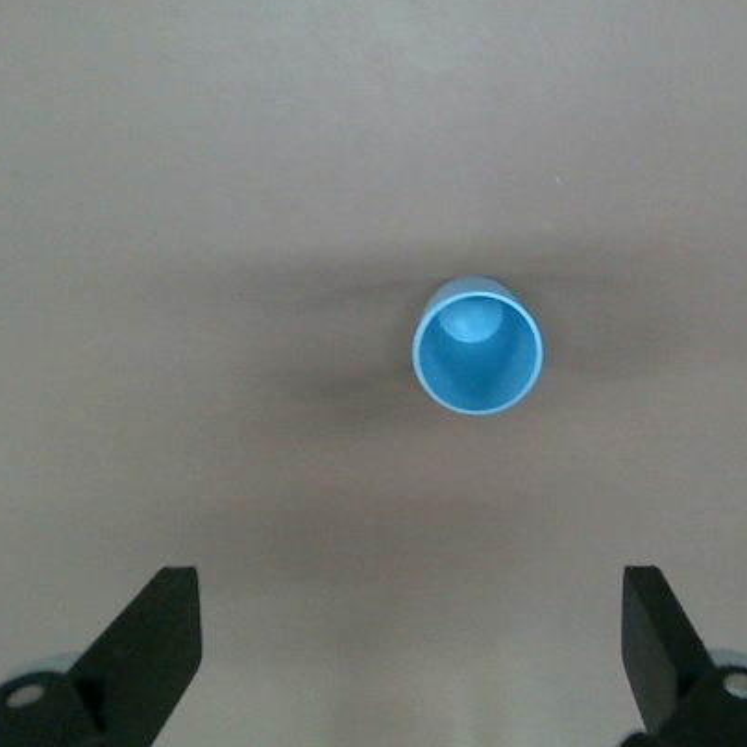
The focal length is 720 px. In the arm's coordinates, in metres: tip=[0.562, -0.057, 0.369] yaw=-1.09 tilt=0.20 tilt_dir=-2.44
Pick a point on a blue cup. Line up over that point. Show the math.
Blue cup: pixel (476, 344)
Where the gripper would land: (421, 256)
Offset right in the picture ≈ 0.038 m
Offset up in the picture ≈ -0.066 m
Picture right, in the arm's axes = (cos(yaw), sin(yaw)) = (cos(-1.09), sin(-1.09)) = (0.462, -0.887)
Picture up, in the arm's axes = (-sin(yaw), cos(yaw)) = (0.887, 0.462)
Move = offset right · picture right + offset up · picture up = 0.038 · (0.462, -0.887) + (-0.066) · (0.887, 0.462) = (-0.041, -0.064) m
Target = tip + move = (0.562, -0.057) + (-0.041, -0.064) = (0.521, -0.121) m
Length of the move = √((-0.041)² + (-0.064)²) = 0.076 m
Lined up before the move (within 0.02 m)? 0.076 ≥ 0.02, so no
